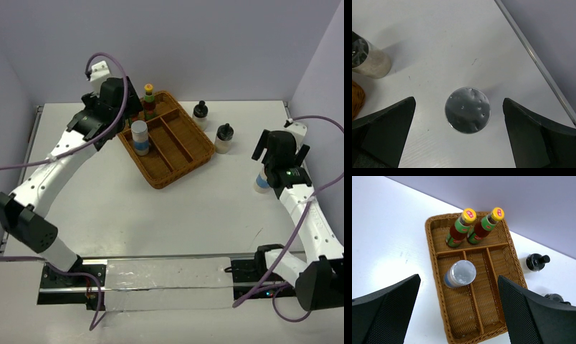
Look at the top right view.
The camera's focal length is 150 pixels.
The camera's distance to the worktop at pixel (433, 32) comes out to 362 mm.
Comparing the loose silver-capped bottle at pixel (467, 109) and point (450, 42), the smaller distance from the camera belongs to the loose silver-capped bottle at pixel (467, 109).
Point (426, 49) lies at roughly 355 mm from the camera.
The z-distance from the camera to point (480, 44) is 356 mm.
